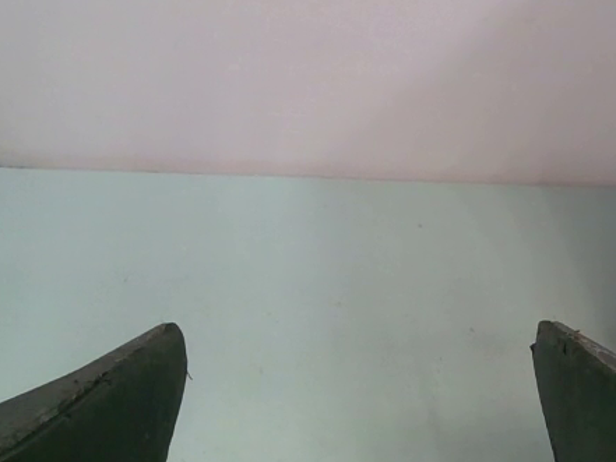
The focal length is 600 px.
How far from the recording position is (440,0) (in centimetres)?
64.0

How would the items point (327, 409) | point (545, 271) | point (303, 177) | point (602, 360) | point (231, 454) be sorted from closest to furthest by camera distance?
1. point (602, 360)
2. point (231, 454)
3. point (327, 409)
4. point (545, 271)
5. point (303, 177)

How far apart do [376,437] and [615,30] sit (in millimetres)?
533

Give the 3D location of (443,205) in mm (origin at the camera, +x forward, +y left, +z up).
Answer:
(768, -176, 32)

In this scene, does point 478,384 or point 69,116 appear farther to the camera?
point 69,116

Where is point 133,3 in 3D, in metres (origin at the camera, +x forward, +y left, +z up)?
(0.624, 0.171, 0.224)

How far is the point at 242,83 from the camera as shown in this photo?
0.692 meters

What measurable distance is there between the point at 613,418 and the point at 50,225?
0.668m

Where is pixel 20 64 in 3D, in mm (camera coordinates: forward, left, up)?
(662, 297, 172)

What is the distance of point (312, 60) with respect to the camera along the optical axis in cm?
68.0

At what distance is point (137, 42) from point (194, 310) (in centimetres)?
28.6

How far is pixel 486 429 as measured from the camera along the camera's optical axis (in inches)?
21.32

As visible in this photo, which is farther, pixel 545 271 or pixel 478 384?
pixel 545 271

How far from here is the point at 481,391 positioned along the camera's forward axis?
572 mm

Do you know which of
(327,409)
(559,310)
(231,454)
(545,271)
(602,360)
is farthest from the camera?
(545,271)

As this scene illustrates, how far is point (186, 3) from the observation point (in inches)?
24.72

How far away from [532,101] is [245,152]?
0.364m

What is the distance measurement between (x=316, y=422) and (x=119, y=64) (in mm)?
428

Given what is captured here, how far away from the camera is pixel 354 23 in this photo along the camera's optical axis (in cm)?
65.1

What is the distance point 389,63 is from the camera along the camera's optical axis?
0.687 m

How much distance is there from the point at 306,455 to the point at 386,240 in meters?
0.288

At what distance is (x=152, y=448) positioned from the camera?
0.127m

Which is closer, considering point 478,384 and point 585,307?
point 478,384
